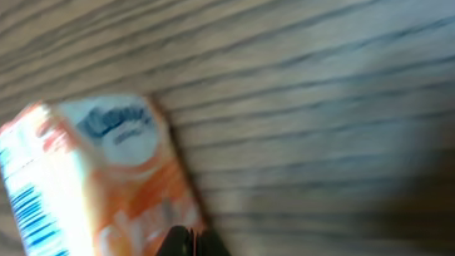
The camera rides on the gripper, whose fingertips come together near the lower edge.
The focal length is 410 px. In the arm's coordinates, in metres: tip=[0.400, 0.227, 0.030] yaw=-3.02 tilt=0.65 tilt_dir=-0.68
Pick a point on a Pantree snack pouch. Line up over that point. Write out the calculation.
Pantree snack pouch: pixel (99, 193)
Going straight down, the gripper lands at: (253, 213)
Offset right in the image ≈ -0.024 m
Offset up in the image ≈ 0.012 m
Image right, in the arm's axes = (cos(yaw), sin(yaw)) = (cos(-3.02), sin(-3.02)) = (-0.993, -0.121)
Image up, in the arm's axes = (-sin(yaw), cos(yaw)) = (0.121, -0.993)
Move = offset right × image right + offset up × image up = -0.024 × (-0.993, -0.121) + 0.012 × (0.121, -0.993) = (0.025, -0.009) m
New position = tip + move = (0.400, 0.227) + (0.025, -0.009) = (0.425, 0.218) m
Length of the move = √(0.025² + (-0.009)²) = 0.027 m
Lined up before the move (within 0.02 m)? 0.027 ≥ 0.02, so no
